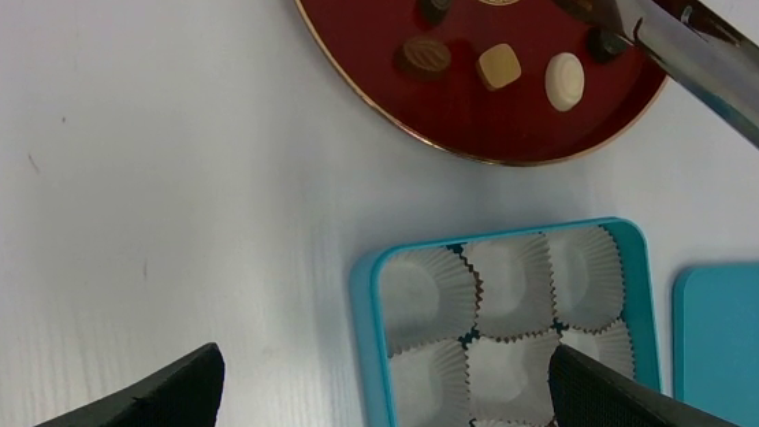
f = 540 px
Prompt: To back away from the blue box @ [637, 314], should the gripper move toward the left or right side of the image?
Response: left

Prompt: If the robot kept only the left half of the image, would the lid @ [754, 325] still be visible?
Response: no

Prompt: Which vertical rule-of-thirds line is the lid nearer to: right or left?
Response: right

